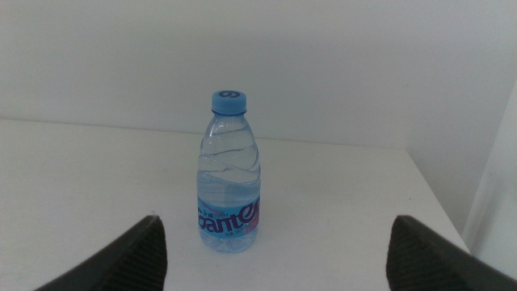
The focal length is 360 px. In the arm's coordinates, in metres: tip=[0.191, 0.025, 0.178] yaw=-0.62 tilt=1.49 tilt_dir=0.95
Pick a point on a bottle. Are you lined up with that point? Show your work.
Bottle: pixel (229, 166)
Spot straight below the gripper: below the image
Offset right in the image ≈ -0.028 m
Offset up in the image ≈ 0.201 m
Image right, in the arm's axes = (cos(yaw), sin(yaw)) = (cos(-0.62), sin(-0.62)) = (0.814, -0.581)
Image up, in the arm's axes = (-sin(yaw), cos(yaw)) = (0.581, 0.814)
Move = offset right × image right + offset up × image up = -0.028 × (0.814, -0.581) + 0.201 × (0.581, 0.814) = (0.094, 0.180) m
New position = tip + move = (0.191, 0.025) + (0.094, 0.180) = (0.285, 0.205) m
Distance to move = √(0.094² + 0.180²) = 0.203 m
Lined up (within 0.02 m)? 0.203 ≥ 0.02, so no
